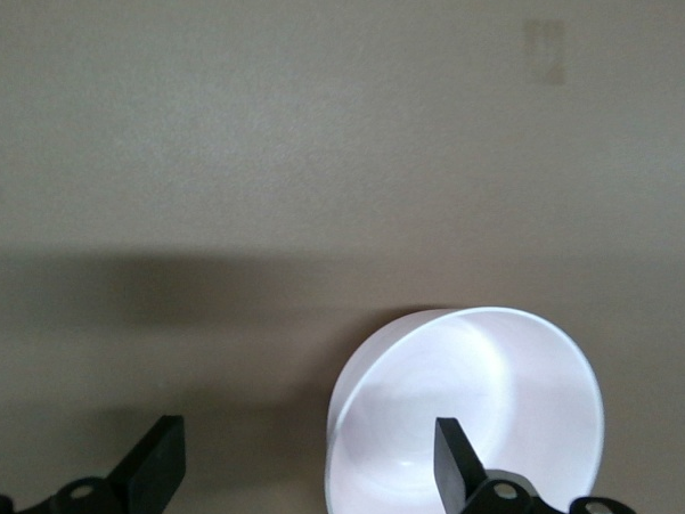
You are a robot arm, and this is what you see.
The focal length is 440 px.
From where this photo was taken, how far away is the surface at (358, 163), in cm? 19 cm
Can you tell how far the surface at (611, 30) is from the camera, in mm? 209 mm
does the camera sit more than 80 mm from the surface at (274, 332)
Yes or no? yes
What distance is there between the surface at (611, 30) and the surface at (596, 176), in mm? 68 mm
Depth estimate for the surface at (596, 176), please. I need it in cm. 22 cm
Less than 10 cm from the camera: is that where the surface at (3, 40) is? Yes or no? no
